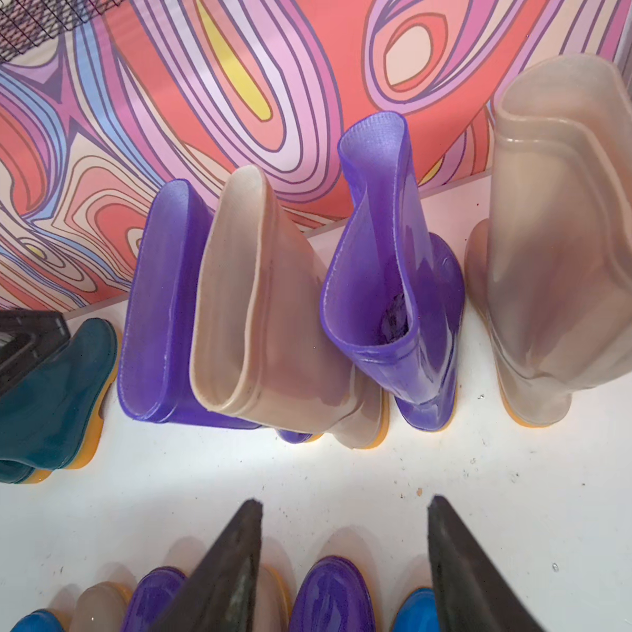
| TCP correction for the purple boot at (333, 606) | left: 1 centimetre; down: 27 centimetres |
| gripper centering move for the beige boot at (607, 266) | right: 12 centimetres; up: 4 centimetres |
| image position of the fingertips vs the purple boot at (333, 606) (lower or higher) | higher |
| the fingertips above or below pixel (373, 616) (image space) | above |
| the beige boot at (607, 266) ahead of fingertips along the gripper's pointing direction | 9 centimetres |
